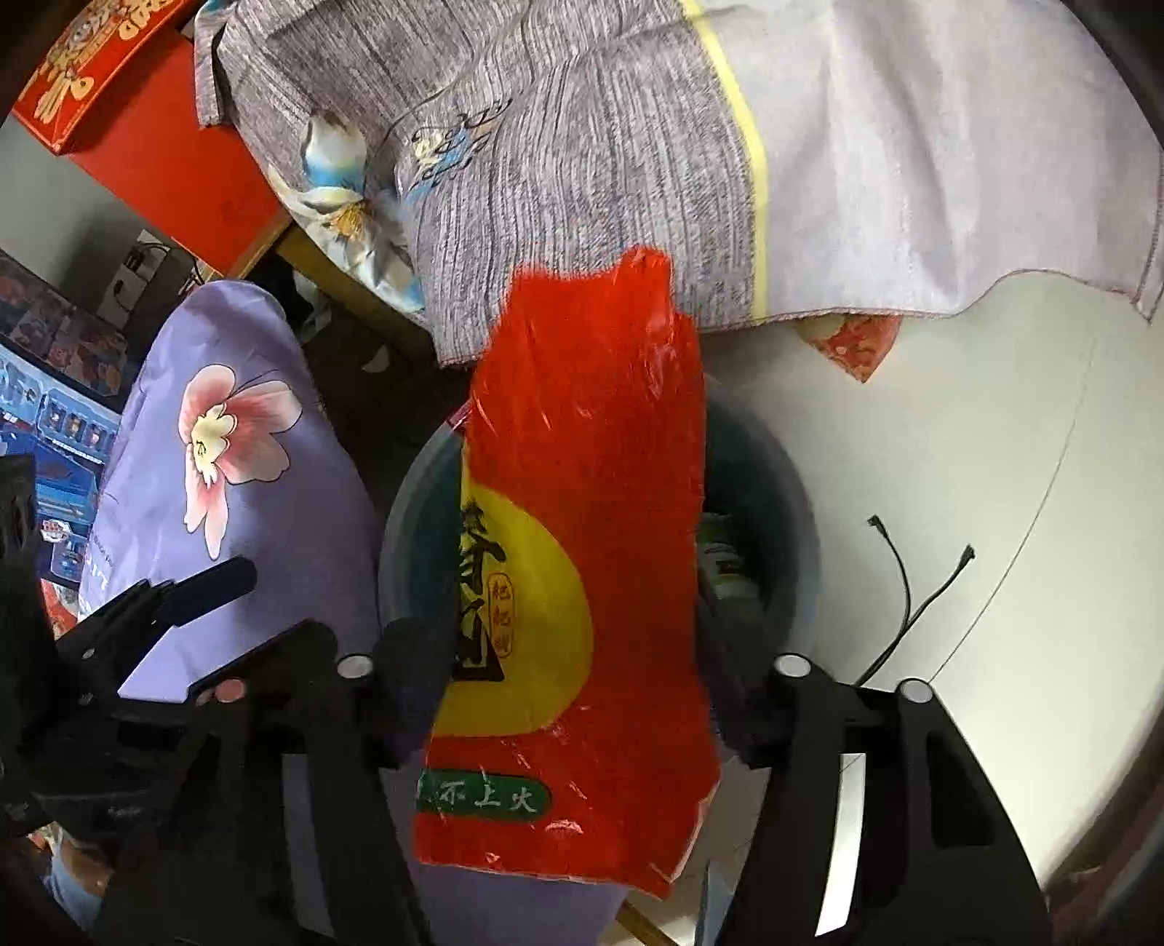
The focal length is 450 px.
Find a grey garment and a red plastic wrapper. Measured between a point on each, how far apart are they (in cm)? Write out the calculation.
Grey garment: at (580, 172), depth ≈ 22.7 cm
Red plastic wrapper: at (572, 760), depth ≈ 9.1 cm
Offset across the image ≈ 24.8 cm
Depth offset = 22.7 - 9.1 = 13.6 cm
Straight-line distance = sqrt(offset across the image^2 + depth offset^2) = sqrt(24.8^2 + 13.6^2) = 28.3 cm
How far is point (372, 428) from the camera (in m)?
0.631
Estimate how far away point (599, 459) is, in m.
0.113
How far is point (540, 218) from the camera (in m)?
0.243
